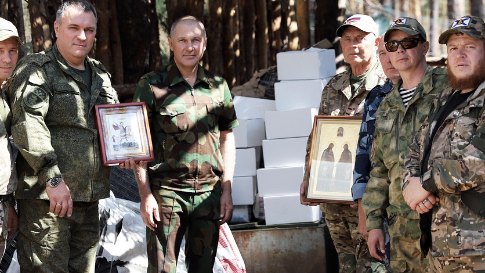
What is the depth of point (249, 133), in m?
6.629
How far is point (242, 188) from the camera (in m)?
6.566
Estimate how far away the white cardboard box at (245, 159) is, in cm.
657.0
